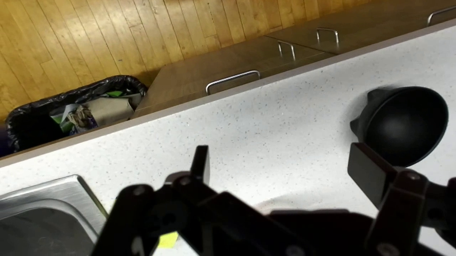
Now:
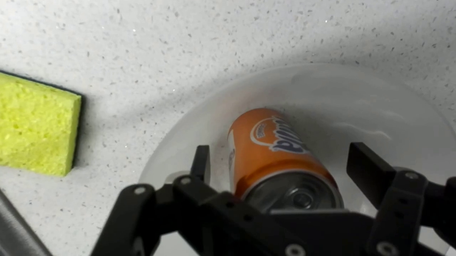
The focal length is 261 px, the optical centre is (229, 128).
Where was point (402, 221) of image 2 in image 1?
on the gripper
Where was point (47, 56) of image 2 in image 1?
hidden
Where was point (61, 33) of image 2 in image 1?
hidden
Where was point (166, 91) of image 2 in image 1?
hidden
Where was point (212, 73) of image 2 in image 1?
hidden
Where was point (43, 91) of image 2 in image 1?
hidden
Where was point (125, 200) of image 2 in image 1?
on the gripper
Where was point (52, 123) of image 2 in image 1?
hidden
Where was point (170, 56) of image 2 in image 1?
hidden
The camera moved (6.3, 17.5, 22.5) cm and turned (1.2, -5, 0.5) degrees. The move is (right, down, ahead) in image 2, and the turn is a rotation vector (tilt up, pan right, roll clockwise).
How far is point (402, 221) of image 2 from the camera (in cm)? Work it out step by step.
In image 1: it moves with the camera, so can't triangulate
Depth by eye ≈ 8.5 cm
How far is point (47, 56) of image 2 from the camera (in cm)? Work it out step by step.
In image 1: hidden, so can't triangulate
Depth by eye ≈ 19.4 cm
